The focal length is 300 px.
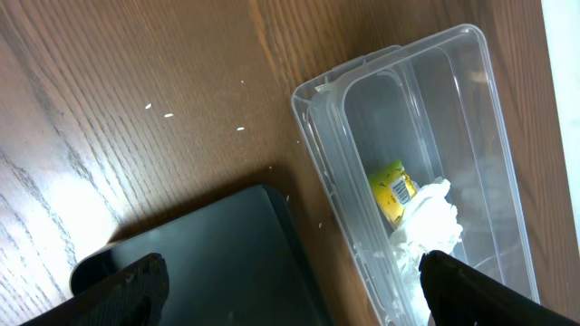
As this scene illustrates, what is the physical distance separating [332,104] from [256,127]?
0.112m

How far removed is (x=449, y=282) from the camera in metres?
0.080

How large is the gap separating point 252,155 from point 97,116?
0.141 m

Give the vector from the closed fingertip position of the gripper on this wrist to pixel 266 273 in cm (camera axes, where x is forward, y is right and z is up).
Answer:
(22.4, -2.6, -8.6)

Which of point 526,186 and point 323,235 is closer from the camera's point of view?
point 323,235

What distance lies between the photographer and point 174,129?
274 mm

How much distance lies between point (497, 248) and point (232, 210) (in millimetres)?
288

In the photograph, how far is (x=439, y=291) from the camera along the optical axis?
0.279ft

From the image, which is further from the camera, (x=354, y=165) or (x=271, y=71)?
(x=271, y=71)

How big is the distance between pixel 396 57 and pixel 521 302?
0.197 meters

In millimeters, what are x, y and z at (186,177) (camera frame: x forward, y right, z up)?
(284, -102, -13)

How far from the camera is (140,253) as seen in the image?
27.8 cm

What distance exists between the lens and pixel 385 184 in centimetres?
30.9

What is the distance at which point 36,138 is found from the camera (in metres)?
0.247

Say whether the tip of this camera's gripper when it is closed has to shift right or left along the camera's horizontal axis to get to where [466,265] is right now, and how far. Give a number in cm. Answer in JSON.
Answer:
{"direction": "right", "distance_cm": 4.8}

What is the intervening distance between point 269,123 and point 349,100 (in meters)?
0.090

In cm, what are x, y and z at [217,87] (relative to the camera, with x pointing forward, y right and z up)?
(27.9, -7.0, 7.3)

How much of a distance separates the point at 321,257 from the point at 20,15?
351 mm

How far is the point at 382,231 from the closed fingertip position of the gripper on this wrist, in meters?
0.156

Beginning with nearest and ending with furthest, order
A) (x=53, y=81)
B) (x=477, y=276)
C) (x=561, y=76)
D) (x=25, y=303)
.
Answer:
(x=477, y=276) < (x=53, y=81) < (x=25, y=303) < (x=561, y=76)

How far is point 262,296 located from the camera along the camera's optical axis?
32.1cm

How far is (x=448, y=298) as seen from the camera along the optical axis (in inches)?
3.17

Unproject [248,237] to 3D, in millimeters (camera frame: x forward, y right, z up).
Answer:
(307, -45, -77)

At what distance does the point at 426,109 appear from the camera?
337 mm

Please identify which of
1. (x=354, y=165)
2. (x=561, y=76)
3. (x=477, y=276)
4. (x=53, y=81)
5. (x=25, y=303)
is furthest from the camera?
(x=561, y=76)

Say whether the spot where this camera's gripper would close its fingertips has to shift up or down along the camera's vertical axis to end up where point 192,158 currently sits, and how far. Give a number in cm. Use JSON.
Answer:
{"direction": "up", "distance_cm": 3.8}

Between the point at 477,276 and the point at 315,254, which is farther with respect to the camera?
the point at 315,254
